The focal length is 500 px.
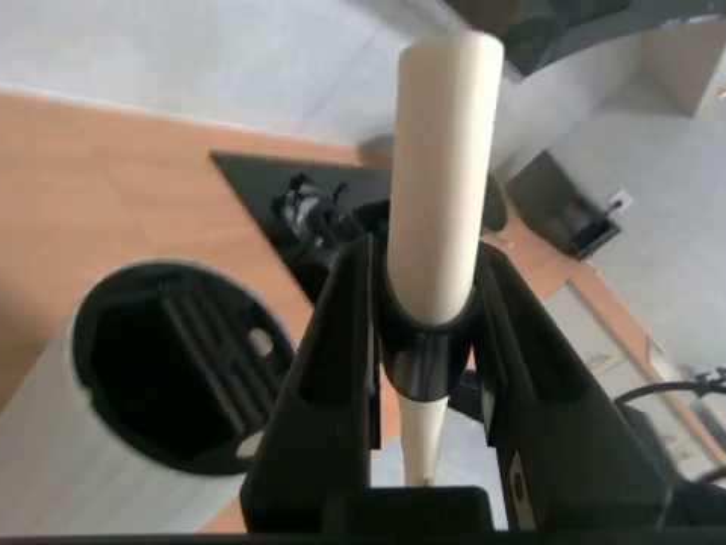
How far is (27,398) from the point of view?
0.879ft

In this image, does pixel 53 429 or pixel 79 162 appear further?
pixel 79 162

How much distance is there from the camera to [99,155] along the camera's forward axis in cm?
62.5

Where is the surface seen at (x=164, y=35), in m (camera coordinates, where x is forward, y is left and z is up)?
(0.655, 0.259, 0.309)

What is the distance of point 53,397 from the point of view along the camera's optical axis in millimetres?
252

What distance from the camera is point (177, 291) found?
0.29 metres

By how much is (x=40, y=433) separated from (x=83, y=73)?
1.771ft

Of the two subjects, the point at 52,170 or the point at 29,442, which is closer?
the point at 29,442

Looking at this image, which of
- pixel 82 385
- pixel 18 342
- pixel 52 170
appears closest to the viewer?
pixel 82 385

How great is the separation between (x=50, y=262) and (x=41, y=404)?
27.6 cm

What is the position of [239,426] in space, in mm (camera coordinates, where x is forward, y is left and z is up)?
(267, 66, -83)

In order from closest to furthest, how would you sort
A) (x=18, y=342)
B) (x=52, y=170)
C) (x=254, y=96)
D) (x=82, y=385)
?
1. (x=82, y=385)
2. (x=18, y=342)
3. (x=52, y=170)
4. (x=254, y=96)

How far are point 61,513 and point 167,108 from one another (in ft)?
2.09

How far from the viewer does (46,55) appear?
592 millimetres

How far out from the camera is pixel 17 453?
277 millimetres

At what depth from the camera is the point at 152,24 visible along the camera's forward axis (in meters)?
0.63

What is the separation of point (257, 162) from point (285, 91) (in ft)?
0.44

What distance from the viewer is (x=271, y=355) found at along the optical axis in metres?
0.31

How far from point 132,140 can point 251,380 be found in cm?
52.8

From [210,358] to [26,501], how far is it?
131mm

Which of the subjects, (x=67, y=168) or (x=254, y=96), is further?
(x=254, y=96)

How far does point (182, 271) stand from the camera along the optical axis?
0.994 ft

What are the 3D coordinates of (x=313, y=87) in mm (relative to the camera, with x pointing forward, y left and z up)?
(878, 86, 328)
